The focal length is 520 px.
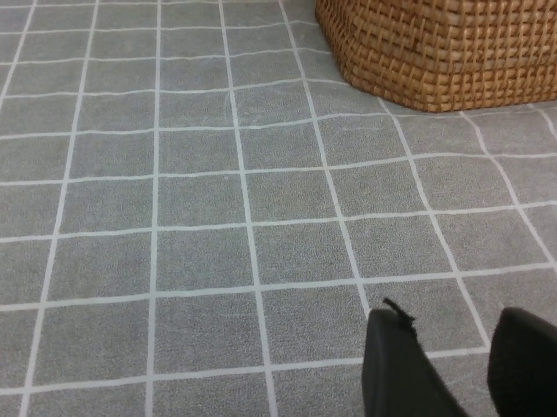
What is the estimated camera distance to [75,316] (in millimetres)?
230

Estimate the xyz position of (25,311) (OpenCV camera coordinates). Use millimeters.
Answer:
(-114, 47, 230)

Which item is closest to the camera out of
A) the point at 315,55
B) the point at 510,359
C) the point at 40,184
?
the point at 510,359

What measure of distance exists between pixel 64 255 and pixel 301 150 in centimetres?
14.7

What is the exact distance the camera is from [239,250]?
263 mm

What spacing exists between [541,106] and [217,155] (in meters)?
0.219

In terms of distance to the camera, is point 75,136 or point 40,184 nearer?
point 40,184

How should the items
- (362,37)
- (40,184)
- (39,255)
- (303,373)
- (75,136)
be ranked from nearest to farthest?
1. (303,373)
2. (39,255)
3. (40,184)
4. (75,136)
5. (362,37)

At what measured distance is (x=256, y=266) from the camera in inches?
10.13

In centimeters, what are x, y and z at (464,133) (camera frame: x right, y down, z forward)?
(11.6, -4.7, 33.7)

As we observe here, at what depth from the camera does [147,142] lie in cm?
31.1

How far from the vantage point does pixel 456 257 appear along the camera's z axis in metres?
0.270

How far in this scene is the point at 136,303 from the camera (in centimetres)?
23.8

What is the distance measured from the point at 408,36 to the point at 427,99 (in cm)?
4.3

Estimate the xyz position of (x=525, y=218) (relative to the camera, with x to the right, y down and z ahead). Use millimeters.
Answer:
(132, 5, 292)

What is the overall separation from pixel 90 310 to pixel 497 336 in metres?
0.177

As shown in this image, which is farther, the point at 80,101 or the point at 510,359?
the point at 80,101

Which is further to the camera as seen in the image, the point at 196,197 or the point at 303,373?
the point at 196,197

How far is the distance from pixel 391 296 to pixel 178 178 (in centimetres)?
13.1

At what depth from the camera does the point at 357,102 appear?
0.351 meters

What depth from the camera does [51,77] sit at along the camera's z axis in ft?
1.143

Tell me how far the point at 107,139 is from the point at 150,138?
0.025 m

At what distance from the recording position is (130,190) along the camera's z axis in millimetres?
284
